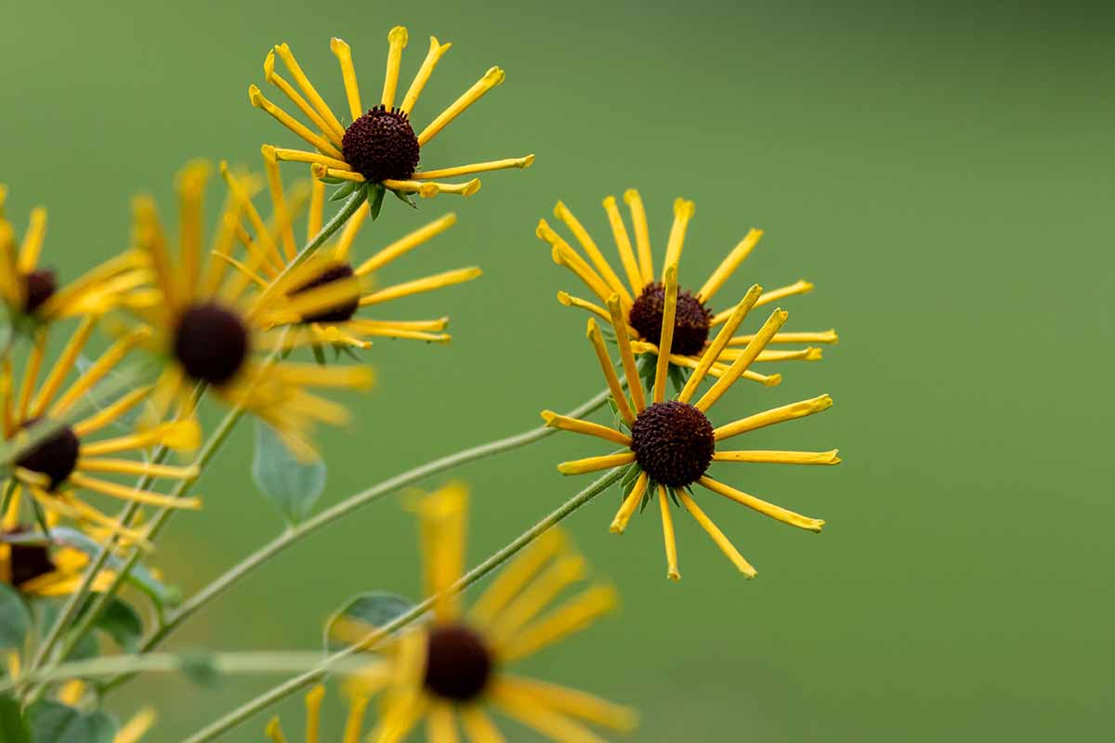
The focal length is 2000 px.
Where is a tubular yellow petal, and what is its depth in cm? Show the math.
Location: (576, 703)
Edge pixels: (502, 679), (636, 724)
Size in the image = sqrt((636 - 502)^2 + (724 - 679)^2) = 141 px
Actual size ≈ 2.0 cm
Depth = focal length * actual size / size in the image = 2000 * 2.0 / 141 = 28.4 cm
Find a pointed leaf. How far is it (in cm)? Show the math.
Location: (285, 475)
Edge pixels: (255, 423), (310, 512)
Size in the image = sqrt((310 - 255)^2 + (512 - 423)^2) = 105 px
Actual size ≈ 2.0 cm
Depth = focal length * actual size / size in the image = 2000 * 2.0 / 105 = 38.1 cm
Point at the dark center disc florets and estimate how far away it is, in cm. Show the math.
Location: (673, 442)
Edge pixels: (650, 406), (696, 480)
Size in the image = sqrt((696 - 650)^2 + (480 - 406)^2) = 87 px
Actual size ≈ 1.6 cm
Depth = focal length * actual size / size in the image = 2000 * 1.6 / 87 = 36.8 cm
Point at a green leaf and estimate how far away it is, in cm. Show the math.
Location: (117, 564)
Edge pixels: (54, 528), (179, 602)
Size in the image = sqrt((179 - 54)^2 + (602 - 528)^2) = 145 px
Actual size ≈ 2.7 cm
Depth = focal length * actual size / size in the image = 2000 * 2.7 / 145 = 37.2 cm
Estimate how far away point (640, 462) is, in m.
0.37
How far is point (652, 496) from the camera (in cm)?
38.2
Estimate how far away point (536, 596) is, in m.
0.28
